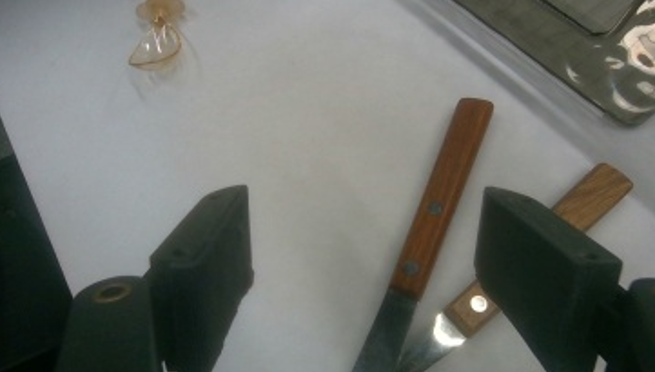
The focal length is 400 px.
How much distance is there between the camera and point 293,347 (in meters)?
0.153

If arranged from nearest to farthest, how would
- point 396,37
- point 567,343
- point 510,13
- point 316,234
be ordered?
point 567,343 → point 316,234 → point 510,13 → point 396,37

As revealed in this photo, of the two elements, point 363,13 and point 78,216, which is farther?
point 363,13

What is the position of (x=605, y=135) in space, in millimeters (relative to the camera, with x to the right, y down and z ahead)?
(131, -24, 184)

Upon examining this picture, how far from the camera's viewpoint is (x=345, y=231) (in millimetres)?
172

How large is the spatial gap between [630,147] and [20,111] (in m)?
0.305

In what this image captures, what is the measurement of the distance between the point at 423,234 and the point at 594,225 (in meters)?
0.076

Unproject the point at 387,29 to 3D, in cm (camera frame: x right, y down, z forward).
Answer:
(3.3, -8.7, 21.9)

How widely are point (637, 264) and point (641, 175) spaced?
42mm

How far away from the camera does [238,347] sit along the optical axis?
0.504 ft

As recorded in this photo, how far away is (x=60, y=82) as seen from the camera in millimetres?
215

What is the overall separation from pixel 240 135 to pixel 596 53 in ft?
0.545

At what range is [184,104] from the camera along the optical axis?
0.672ft

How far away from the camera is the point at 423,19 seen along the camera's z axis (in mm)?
221

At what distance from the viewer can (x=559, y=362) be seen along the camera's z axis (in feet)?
0.232

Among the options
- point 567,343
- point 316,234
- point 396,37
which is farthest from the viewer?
point 396,37

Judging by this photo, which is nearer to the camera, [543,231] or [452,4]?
[543,231]

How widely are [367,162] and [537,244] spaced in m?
0.114

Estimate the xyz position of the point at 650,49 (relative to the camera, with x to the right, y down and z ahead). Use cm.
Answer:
(12.6, -5.3, 15.3)

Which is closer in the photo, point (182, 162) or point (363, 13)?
point (182, 162)

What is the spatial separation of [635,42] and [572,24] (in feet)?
0.088

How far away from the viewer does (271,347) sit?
0.153 m

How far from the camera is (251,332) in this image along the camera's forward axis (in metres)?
0.156
